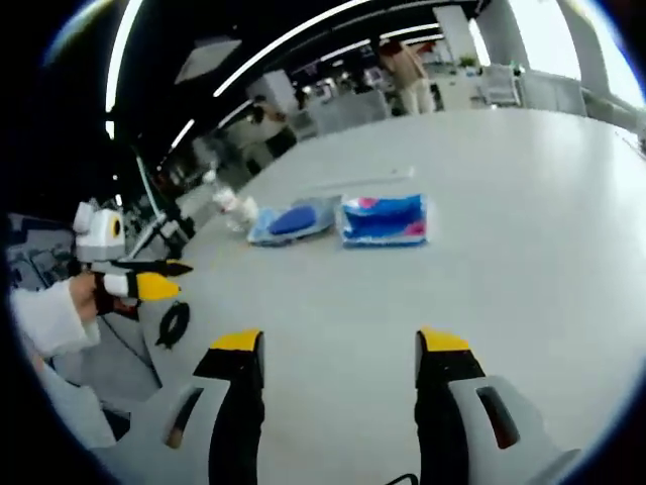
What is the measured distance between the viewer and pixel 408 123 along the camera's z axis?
71.7 cm

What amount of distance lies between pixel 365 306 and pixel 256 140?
15.877 ft

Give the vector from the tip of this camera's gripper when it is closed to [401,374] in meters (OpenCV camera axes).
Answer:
(0.049, 0.071, 0.031)

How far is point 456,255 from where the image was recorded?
0.232 m

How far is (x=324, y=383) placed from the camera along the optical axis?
0.583 feet

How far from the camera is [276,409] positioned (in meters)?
0.165

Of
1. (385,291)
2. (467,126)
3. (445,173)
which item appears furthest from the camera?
(467,126)

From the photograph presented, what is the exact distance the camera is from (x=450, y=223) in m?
0.273

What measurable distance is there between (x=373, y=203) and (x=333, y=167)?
31.0 centimetres

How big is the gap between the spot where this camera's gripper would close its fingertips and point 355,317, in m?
0.106

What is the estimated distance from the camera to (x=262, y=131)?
3164mm

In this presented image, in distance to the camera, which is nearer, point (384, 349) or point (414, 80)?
point (384, 349)

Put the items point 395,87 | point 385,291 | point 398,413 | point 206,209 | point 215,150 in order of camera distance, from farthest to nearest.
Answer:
point 215,150 → point 395,87 → point 206,209 → point 385,291 → point 398,413

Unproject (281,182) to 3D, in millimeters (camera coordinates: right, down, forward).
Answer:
(-186, -184, 706)

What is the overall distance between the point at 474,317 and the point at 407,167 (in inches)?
14.36

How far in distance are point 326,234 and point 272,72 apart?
457.8 centimetres

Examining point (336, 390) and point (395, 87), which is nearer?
point (336, 390)

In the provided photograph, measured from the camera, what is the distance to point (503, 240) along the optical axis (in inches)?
8.30

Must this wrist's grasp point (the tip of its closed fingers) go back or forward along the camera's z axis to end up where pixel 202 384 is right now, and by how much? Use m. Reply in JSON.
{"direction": "back", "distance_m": 0.076}

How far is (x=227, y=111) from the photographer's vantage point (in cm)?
385.0

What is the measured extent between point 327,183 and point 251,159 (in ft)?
15.193

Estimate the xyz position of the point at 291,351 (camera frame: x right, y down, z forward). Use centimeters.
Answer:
(-5.1, 13.4, 22.0)

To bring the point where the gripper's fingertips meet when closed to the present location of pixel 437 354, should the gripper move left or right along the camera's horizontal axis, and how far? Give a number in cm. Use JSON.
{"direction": "right", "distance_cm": 3.1}

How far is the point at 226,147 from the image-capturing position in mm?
4310

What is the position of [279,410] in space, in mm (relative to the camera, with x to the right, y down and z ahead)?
(-59, 184, 164)

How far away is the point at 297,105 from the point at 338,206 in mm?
3295

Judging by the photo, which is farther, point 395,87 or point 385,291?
point 395,87
